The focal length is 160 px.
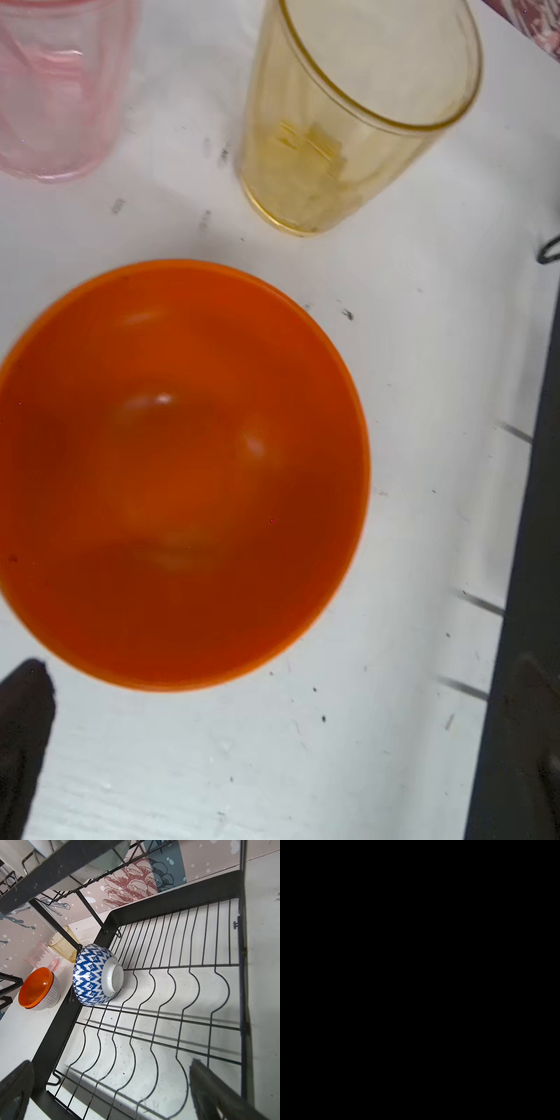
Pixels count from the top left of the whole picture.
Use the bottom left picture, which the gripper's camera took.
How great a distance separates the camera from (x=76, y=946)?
1.005 feet

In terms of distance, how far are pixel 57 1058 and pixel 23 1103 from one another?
0.24m

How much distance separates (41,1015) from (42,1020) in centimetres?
2.5

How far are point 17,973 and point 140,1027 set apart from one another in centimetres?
65.9

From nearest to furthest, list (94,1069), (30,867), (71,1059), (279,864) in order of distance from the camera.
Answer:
(30,867) < (94,1069) < (71,1059) < (279,864)

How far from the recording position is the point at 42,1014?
41.9 cm

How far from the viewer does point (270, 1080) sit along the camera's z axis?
19.6 cm

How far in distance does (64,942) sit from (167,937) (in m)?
0.29

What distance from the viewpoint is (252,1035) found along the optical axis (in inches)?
8.69

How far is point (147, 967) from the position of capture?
31.2 centimetres

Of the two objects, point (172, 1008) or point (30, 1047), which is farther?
point (30, 1047)

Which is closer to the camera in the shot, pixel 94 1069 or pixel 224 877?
pixel 94 1069

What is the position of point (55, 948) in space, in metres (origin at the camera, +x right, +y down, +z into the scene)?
(-0.253, -0.087, 0.428)

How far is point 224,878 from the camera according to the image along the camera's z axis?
1.003 feet

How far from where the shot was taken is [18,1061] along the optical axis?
1.170 feet

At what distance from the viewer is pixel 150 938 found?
0.36 m

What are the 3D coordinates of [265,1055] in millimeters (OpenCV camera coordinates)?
(137, 79, 208)
